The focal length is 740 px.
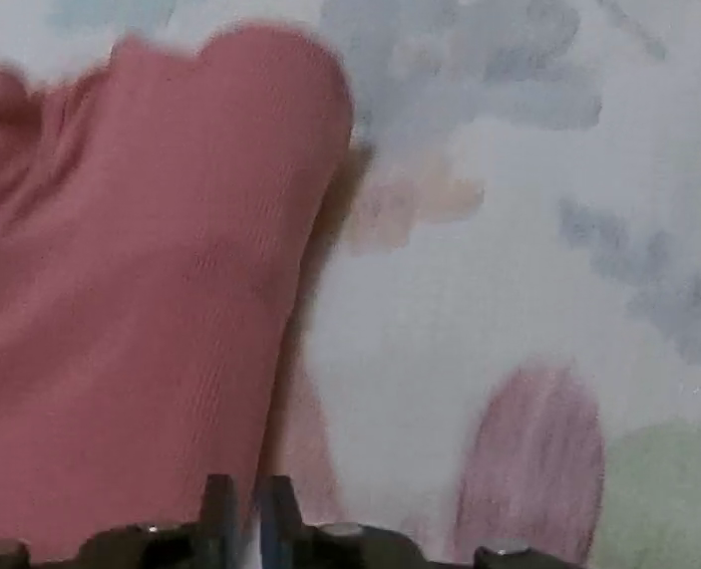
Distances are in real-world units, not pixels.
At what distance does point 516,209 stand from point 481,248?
26 millimetres

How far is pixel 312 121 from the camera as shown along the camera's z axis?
29.3 cm

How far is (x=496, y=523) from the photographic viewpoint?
20.2 cm

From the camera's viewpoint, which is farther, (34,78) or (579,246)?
(34,78)

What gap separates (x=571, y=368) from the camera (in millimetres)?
236

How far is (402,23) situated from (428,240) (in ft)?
0.577

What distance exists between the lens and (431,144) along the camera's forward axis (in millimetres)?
328

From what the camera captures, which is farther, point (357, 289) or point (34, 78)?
point (34, 78)

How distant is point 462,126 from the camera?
1.099 ft

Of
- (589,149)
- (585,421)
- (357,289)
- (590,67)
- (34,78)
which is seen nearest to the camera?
(585,421)

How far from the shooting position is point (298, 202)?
0.274 metres

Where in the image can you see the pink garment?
(96, 284)

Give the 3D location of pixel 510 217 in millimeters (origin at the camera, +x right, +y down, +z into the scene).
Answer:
(62, -26, 287)

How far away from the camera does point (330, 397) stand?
239 mm

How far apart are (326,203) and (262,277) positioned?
0.229 ft

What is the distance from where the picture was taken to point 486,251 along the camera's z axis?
27.6 centimetres

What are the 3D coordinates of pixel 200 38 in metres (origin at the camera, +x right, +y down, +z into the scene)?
(-0.089, -0.153, 0.441)

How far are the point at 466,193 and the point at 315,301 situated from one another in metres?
0.079
